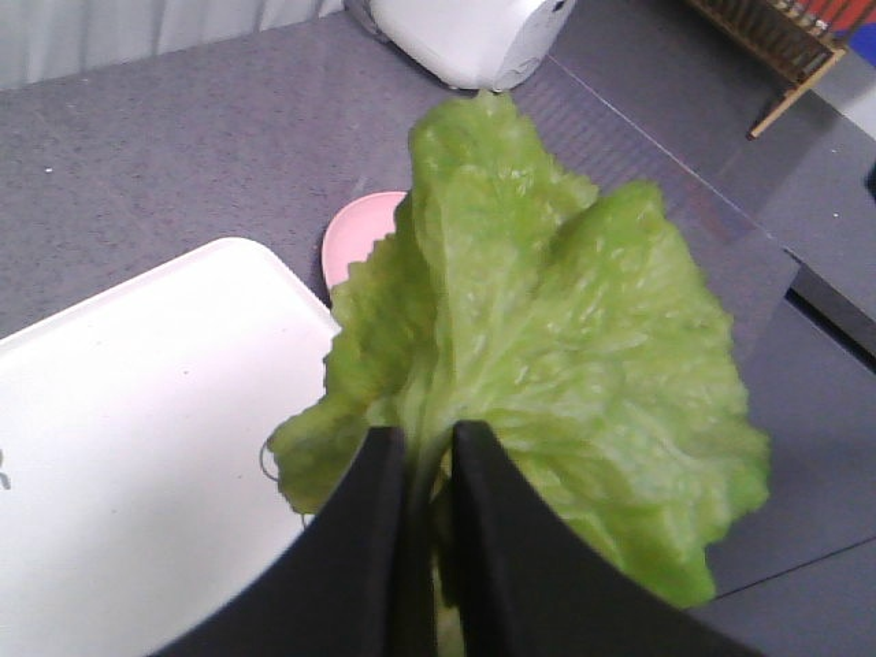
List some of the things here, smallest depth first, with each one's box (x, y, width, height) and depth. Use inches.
- white cutting board: [0, 238, 337, 419]; 16.6 in
- pink plate: [322, 192, 83, 97]; 23.5 in

